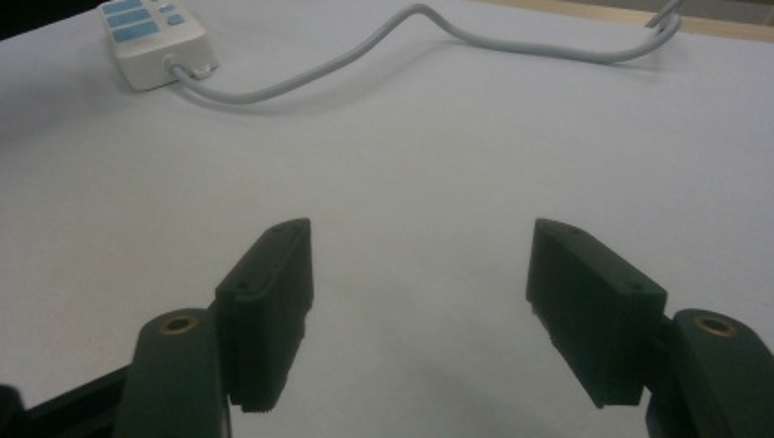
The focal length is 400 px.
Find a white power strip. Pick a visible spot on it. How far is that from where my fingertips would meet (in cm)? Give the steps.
Where the fingertips would meet: at (417, 241), depth ≈ 11.2 cm
White power strip: at (157, 31), depth ≈ 31.8 cm
Ahead = object depth − fingertip depth = 31.8 − 11.2 = 20.6 cm
Right of the fingertips ≈ -19.3 cm
Down from the fingertips ≈ -15.7 cm
Straight-line distance = √(ahead² + right² + down²) = √(20.6² + (-19.3)² + (-15.7)²) = 32.3 cm
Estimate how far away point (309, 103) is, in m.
0.284
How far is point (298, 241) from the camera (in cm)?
8.6
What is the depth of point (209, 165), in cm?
24.3
